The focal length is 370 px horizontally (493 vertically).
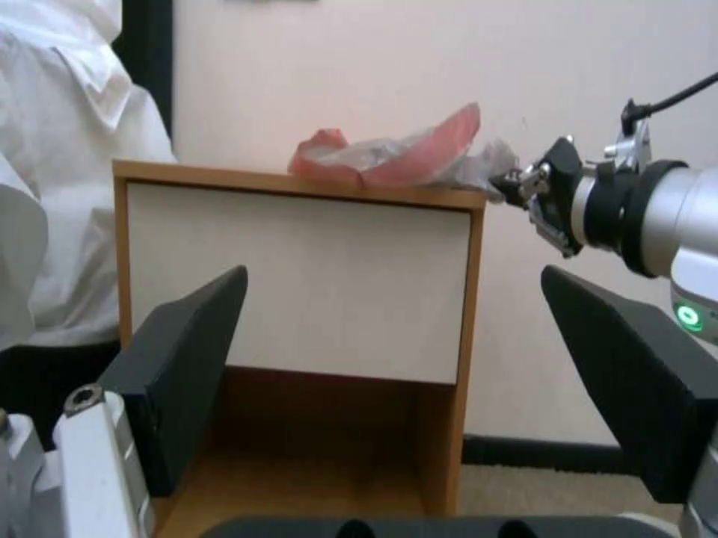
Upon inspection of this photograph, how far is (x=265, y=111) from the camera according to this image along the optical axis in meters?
0.689

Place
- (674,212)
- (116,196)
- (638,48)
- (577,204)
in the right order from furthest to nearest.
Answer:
(638,48) > (116,196) > (577,204) > (674,212)

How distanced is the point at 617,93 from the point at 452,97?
306mm

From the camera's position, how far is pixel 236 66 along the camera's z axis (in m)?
0.678

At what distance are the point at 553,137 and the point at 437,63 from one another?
24.5cm

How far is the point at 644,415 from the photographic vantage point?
0.077 meters

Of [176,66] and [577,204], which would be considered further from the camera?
[176,66]

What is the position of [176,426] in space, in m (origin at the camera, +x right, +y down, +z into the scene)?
(-0.042, 0.027, 0.084)

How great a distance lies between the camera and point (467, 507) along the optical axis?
0.686m

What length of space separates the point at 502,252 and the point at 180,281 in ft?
1.894

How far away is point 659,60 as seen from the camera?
656mm

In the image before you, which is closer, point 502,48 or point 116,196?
point 116,196

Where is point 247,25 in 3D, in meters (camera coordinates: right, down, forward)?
(-0.204, -0.336, 0.668)

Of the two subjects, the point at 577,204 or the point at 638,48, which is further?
the point at 638,48

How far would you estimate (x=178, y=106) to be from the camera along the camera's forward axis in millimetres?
690

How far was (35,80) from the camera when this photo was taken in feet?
1.260

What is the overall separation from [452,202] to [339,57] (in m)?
0.416

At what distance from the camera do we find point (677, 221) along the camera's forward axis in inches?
9.39

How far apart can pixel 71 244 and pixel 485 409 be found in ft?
2.415

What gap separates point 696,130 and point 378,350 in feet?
2.342

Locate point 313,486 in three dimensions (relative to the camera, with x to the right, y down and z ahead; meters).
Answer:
(-0.072, 0.265, 0.585)

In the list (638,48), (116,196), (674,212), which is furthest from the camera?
(638,48)

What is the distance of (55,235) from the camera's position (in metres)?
0.392
